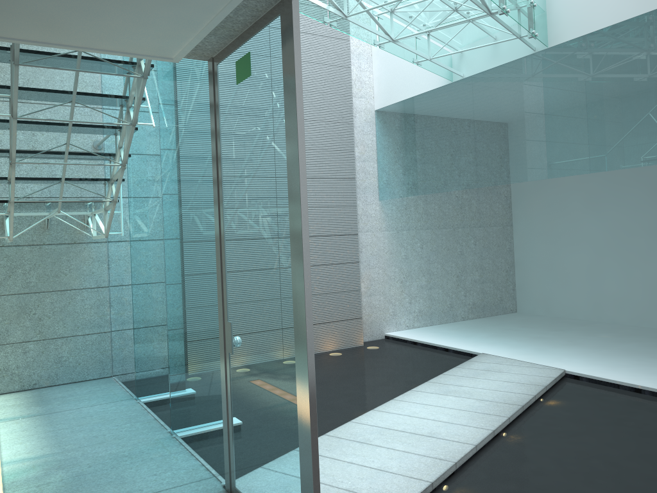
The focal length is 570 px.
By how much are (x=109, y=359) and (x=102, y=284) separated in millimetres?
671

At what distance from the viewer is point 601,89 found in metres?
4.31

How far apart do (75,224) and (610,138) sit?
445cm

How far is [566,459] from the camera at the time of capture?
3.01 metres

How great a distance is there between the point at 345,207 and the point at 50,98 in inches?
136

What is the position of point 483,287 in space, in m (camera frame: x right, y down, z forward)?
(2.07, 0.82, 7.60)

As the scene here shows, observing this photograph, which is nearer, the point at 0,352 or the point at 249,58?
the point at 249,58

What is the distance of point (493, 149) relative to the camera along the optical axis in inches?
206

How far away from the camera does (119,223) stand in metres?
4.63

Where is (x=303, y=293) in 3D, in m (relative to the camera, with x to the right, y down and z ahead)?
(-0.09, 0.23, 1.98)

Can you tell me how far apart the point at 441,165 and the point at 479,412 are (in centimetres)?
284

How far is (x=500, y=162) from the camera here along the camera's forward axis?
5.16 meters

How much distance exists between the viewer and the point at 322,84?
619 cm

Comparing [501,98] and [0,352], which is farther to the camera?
[501,98]

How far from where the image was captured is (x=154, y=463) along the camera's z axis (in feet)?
10.0

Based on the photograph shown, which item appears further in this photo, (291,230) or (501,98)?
(501,98)

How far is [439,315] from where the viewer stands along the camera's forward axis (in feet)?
23.5

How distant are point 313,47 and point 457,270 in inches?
131

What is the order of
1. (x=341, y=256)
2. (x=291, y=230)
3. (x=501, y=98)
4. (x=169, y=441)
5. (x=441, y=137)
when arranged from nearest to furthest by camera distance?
(x=291, y=230), (x=169, y=441), (x=501, y=98), (x=441, y=137), (x=341, y=256)

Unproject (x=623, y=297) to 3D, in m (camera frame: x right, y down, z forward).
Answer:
(3.42, 0.82, 6.60)

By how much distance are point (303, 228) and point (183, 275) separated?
1438mm

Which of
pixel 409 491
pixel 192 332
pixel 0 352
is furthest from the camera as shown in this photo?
pixel 0 352

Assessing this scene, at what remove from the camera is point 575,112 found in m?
4.50
